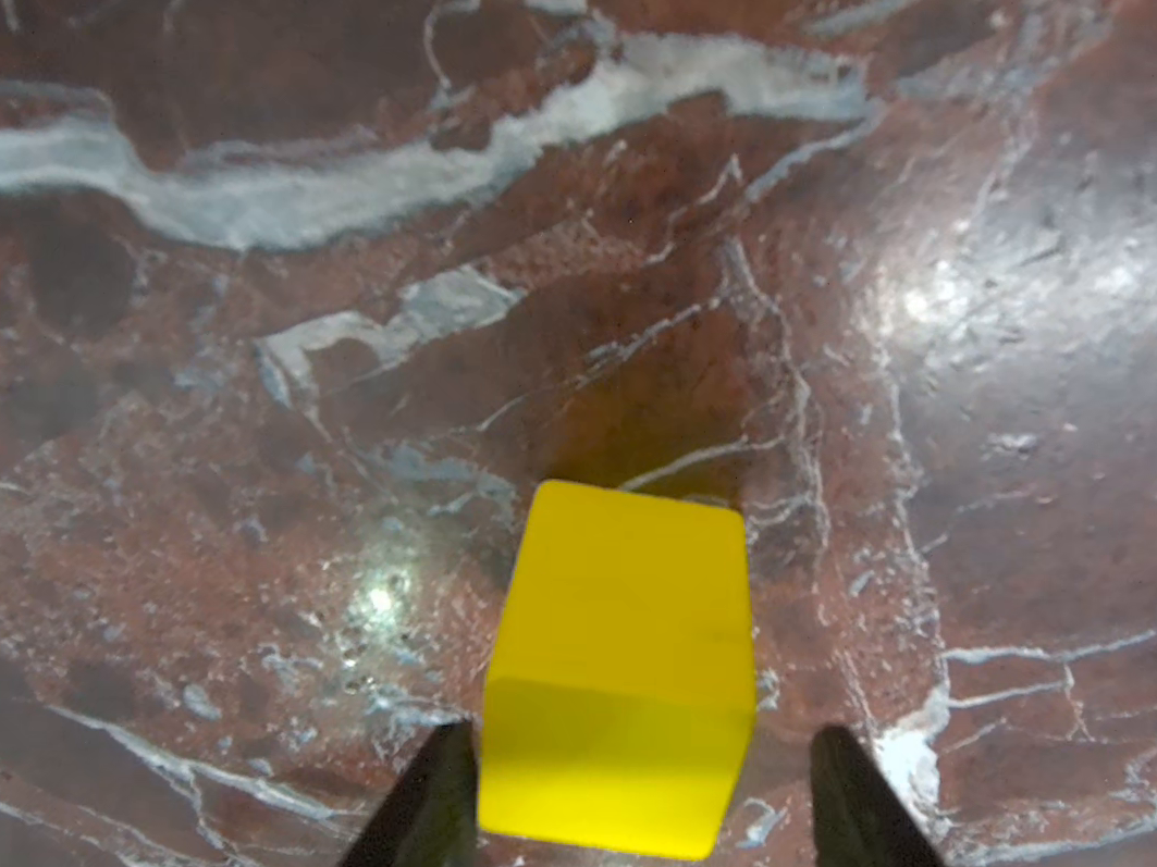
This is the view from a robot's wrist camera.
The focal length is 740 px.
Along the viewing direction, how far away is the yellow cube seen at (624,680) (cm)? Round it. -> 8
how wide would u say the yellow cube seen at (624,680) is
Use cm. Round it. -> 3
